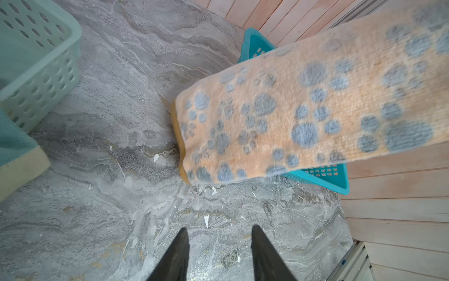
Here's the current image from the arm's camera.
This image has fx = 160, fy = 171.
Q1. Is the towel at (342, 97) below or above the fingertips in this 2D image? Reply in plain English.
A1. In the 2D image, the towel at (342, 97) is above the fingertips.

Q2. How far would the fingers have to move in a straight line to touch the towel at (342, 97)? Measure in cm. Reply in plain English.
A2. Estimated at 16.0 cm.

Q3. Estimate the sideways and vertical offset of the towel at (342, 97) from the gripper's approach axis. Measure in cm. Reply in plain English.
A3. It's 11.8 cm right and 5.9 cm up.

